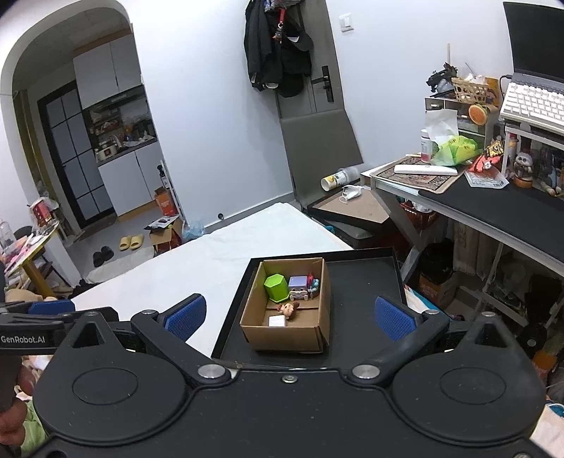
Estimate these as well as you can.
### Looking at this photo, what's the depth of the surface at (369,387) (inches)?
Approximately 2.0 in.

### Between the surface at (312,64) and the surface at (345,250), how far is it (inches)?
It's about 44.3 in.

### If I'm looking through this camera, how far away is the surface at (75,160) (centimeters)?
The depth is 239.1 cm.

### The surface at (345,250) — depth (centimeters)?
The surface at (345,250) sits about 73.3 cm away.

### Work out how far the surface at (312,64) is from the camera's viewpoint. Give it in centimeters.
Somewhere near 125.5 cm.

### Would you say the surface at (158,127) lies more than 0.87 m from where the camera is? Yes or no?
Yes

